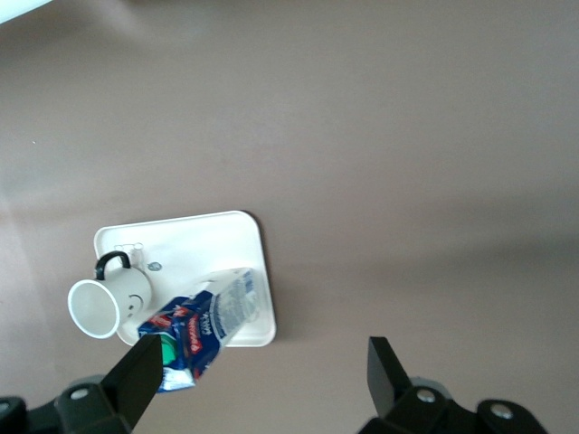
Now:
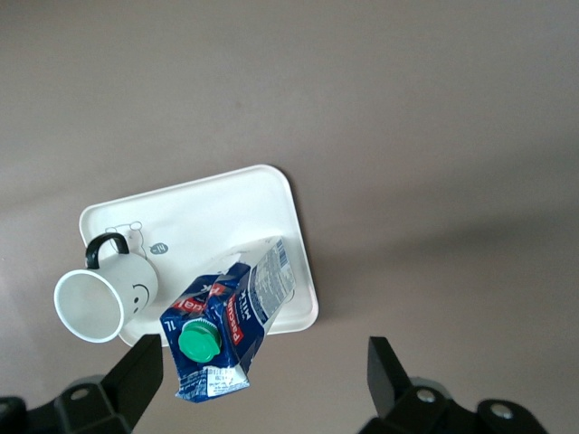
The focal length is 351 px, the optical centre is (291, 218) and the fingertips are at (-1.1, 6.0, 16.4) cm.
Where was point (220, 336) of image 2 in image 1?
[177, 347]
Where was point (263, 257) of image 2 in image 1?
[228, 286]
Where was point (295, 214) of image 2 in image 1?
[261, 252]
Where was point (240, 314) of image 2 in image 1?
[200, 330]
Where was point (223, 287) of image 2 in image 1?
[187, 309]
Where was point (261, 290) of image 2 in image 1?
[224, 312]
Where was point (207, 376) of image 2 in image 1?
[166, 375]
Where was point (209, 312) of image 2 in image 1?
[170, 328]
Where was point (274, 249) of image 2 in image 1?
[240, 279]
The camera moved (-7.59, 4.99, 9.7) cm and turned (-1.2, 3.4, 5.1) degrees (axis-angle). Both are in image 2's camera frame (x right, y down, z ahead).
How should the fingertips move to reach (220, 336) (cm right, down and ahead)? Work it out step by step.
In image 1: (177, 347)
Lens distortion: small
Without the rotation = (177, 347) rotated by (1.2, -3.4, -5.1) degrees = (166, 352)
Shift in x = 166 - 220 = -54 px
Pixels from centre = 166 - 291 = -125 px
Depth = (focal length × move right - pixels from centre × move ahead) / shift = (351 × (-7.59) - (-125) × 9.7) / (-54) = (-2664.09 - (-1212.5)) / (-54) = -1451.59 / (-54) = 26.9 cm
Right of the camera = (x - centre x) × depth / focal length = (220 - 291) × 26.9 / 351 = -5.4 cm
Down from the camera = (y - centre y) × depth / focal length = (336 - 218) × 26.9 / 351 = 9.0 cm
From the fingertips = (right, down, depth) - fingertips = (-5.4, 9.0, 26.9) - (-1.1, 6.0, 16.4) = (-4.3, 3.0, 10.5) cm
Between the fingers? no
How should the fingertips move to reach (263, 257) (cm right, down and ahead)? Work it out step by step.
In image 1: (228, 286)
Lens distortion: small
Without the rotation = (228, 286) rotated by (1.2, -3.4, -5.1) degrees = (213, 285)
Shift in x = 213 - 263 = -50 px
Pixels from centre = 213 - 291 = -78 px
Depth = (focal length × move right - pixels from centre × move ahead) / shift = (351 × (-7.59) - (-78) × 9.7) / (-50) = (-2664.09 - (-756.6)) / (-50) = -1907.49 / (-50) = 38.1 cm
Right of the camera = (x - centre x) × depth / focal length = (263 - 291) × 38.1 / 351 = -3.0 cm
Down from the camera = (y - centre y) × depth / focal length = (257 - 218) × 38.1 / 351 = 4.2 cm
From the fingertips = (right, down, depth) - fingertips = (-3.0, 4.2, 38.1) - (-1.1, 6.0, 16.4) = (-1.9, -1.8, 21.7) cm
Between the fingers? no
